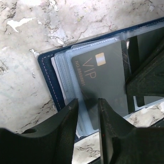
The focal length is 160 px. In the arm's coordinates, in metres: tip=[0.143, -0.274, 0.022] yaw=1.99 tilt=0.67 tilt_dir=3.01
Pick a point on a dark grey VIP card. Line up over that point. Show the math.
Dark grey VIP card: at (99, 76)
Where the gripper would land: (86, 100)
Offset right in the picture ~ 0.013 m
Offset up in the picture ~ 0.023 m
Picture right, in the arm's axes = (cos(yaw), sin(yaw)) = (cos(1.99), sin(1.99)) = (-0.407, 0.913)
Picture up, in the arm's axes = (-sin(yaw), cos(yaw)) = (-0.913, -0.407)
Move = offset right * picture right + offset up * picture up = 0.013 * (-0.407, 0.913) + 0.023 * (-0.913, -0.407) = (-0.026, 0.003) m
Target = tip + move = (0.143, -0.274) + (-0.026, 0.003) = (0.117, -0.271) m
Length of the move = sqrt((-0.026)**2 + 0.003**2) = 0.026 m
Already lined up (within 0.02 m)? 0.026 >= 0.02, so no
